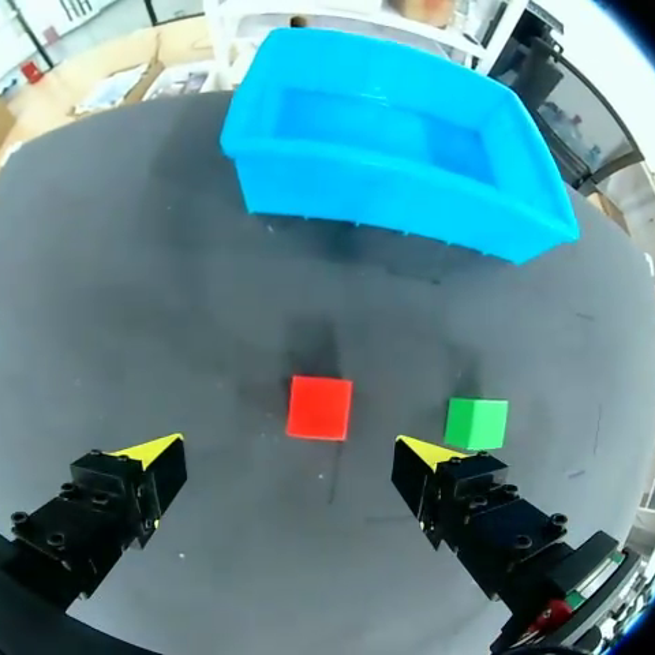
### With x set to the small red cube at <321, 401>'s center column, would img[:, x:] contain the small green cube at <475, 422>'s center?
yes

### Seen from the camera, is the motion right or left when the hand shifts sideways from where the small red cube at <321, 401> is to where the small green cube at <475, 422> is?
right

